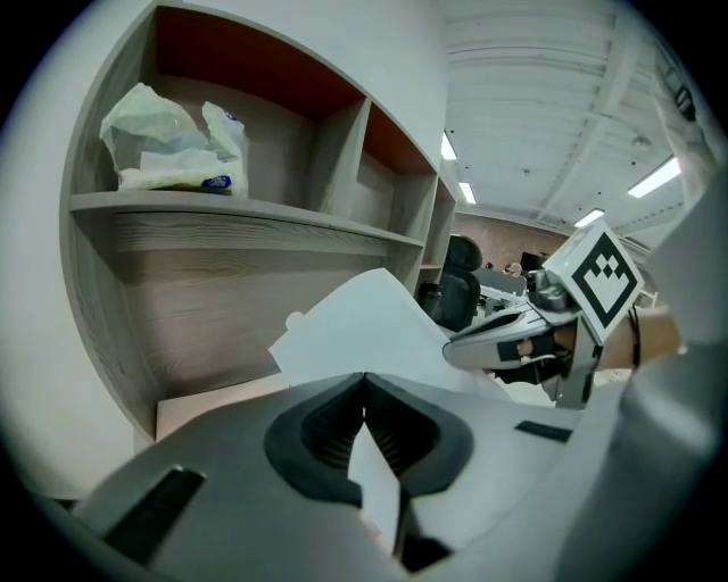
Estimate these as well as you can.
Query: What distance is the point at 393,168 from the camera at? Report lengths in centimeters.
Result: 44.3 cm from the camera.
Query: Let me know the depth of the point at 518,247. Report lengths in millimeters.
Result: Looks like 3515 mm.
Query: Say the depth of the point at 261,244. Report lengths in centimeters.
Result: Roughly 26.3 cm.
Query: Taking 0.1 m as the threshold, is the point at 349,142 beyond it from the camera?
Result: yes
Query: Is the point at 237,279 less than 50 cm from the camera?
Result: yes
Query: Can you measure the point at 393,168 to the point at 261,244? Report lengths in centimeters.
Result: Around 42.4 cm.
